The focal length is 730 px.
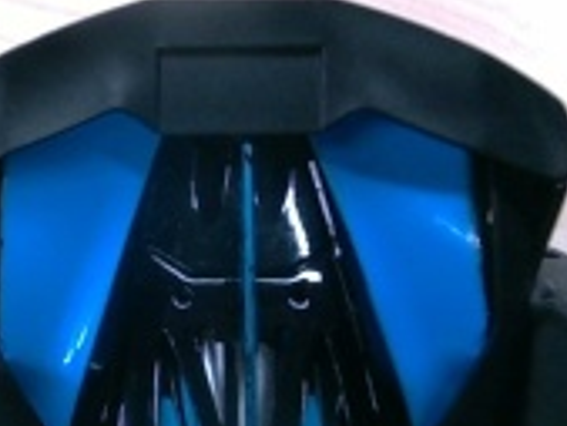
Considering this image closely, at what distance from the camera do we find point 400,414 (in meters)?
0.080

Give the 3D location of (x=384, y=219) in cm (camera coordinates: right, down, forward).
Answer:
(1.0, 0.1, 7.7)

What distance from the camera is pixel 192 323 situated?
0.078 m

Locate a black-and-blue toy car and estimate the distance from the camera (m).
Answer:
(243,337), 0.078 m

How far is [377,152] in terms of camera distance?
0.249 ft

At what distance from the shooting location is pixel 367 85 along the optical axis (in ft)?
0.239

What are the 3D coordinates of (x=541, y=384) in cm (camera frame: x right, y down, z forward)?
(2.7, 1.9, 8.4)

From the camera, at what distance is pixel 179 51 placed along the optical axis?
2.82 inches

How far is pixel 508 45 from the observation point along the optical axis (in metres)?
0.213

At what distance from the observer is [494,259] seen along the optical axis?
0.079 metres

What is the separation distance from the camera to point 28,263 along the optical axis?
7.3 centimetres

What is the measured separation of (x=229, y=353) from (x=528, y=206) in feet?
0.112

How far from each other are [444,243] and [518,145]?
0.038ft

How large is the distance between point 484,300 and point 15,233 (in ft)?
0.162

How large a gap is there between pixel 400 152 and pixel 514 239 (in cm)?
1.5
